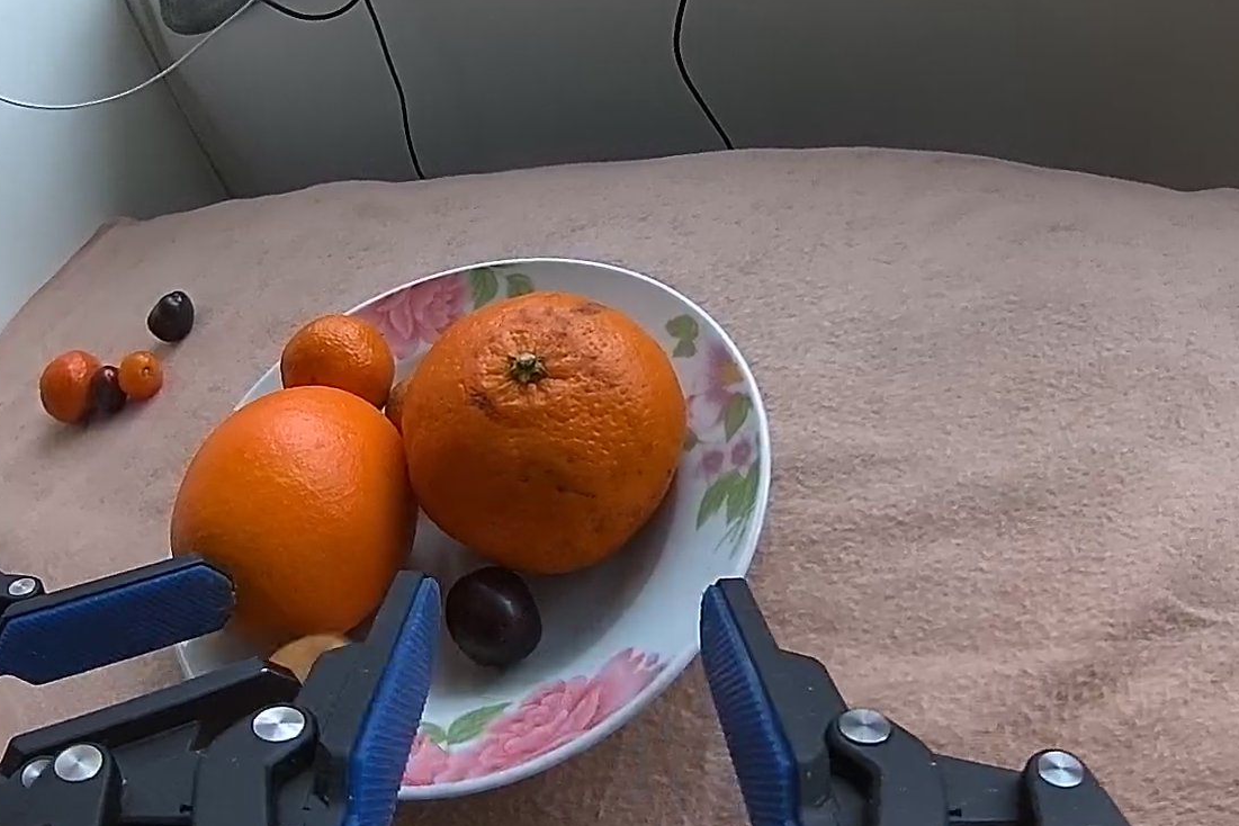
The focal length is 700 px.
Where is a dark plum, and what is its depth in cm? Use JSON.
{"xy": [493, 616], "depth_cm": 16.0}
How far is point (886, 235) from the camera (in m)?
0.250
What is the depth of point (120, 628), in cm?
12.0
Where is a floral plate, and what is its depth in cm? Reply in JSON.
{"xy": [729, 428], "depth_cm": 17.4}
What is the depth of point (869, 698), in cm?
14.2
